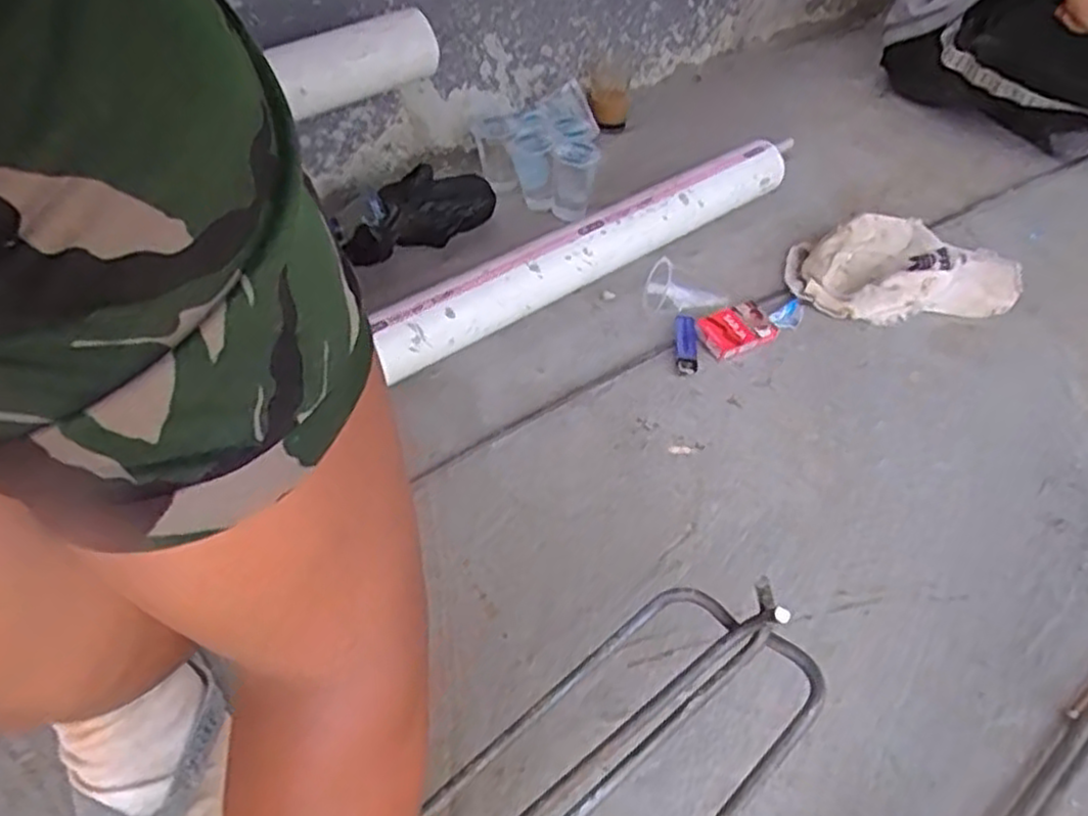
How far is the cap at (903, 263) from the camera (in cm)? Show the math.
Endpoints: (785, 258), (1022, 291)
Actual size: about 30.9 cm
Size in the image = sqrt((1022 - 785)^2 + (291 - 258)^2) = 239 px
Focal length: about 750 px
Distance = focal length * actual size / size in the image = 750 * 30.9 / 239 = 97.0 cm
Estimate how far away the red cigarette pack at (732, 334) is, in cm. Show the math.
Endpoints: (701, 343), (766, 316)
Actual size: about 8.4 cm
Size in the image = sqrt((766 - 701)^2 + (343 - 316)^2) = 70 px
Distance = focal length * actual size / size in the image = 750 * 8.4 / 70 = 90.0 cm
